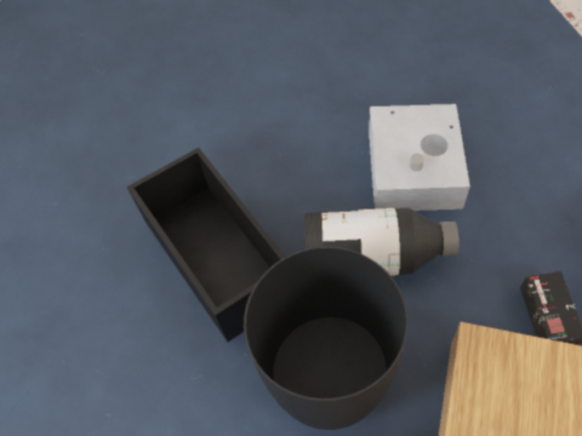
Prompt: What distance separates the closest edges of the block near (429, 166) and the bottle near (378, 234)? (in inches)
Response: about 0.8 inches

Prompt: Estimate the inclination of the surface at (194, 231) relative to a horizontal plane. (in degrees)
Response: about 0°

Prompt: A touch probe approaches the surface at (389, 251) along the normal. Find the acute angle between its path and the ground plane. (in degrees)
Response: about 46°

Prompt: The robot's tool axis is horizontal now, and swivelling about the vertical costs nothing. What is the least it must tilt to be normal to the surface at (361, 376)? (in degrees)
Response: about 90°

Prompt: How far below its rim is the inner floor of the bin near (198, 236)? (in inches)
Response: about 2.2 inches

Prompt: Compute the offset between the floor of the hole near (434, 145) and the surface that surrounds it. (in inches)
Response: about 0.6 inches

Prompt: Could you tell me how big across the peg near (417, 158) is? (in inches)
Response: about 0.5 inches

